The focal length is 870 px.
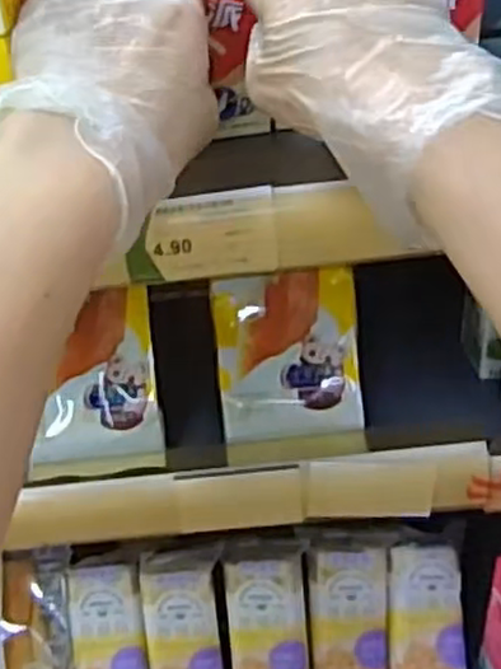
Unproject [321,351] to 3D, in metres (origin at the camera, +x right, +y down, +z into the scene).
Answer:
(0.040, 0.010, 0.507)

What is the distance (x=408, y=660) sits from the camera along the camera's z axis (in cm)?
57.0

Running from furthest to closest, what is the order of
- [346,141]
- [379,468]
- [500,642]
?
[500,642] > [379,468] > [346,141]

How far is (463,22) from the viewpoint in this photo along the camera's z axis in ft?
1.44

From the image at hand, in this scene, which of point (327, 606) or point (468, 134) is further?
point (327, 606)

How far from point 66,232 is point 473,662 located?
1.438 feet

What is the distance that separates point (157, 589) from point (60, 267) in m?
0.34

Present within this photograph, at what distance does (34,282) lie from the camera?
266 mm

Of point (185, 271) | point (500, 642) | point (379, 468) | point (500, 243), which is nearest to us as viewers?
point (500, 243)

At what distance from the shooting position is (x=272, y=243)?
0.40 m

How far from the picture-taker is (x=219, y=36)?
16.71 inches

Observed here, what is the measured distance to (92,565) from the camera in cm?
57.5

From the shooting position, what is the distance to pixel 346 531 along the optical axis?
0.58m

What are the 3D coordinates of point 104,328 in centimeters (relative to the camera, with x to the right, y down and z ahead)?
(-8.6, -0.4, 50.4)

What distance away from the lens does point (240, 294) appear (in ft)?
1.70

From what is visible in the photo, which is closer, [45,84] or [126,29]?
[45,84]

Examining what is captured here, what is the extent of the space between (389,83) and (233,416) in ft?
0.81

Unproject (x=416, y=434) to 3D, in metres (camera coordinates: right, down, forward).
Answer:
(0.093, 0.056, 0.501)

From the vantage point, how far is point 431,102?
0.975 ft

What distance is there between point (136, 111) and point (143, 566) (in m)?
0.34

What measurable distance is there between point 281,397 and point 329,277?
3.04 inches

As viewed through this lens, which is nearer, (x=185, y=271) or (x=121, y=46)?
(x=121, y=46)

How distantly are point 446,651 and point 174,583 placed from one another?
0.586ft
